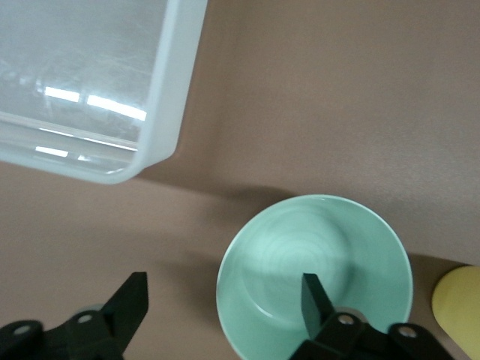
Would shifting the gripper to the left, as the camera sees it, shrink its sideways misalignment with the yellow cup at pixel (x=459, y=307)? no
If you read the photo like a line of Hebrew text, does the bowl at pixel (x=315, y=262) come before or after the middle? before
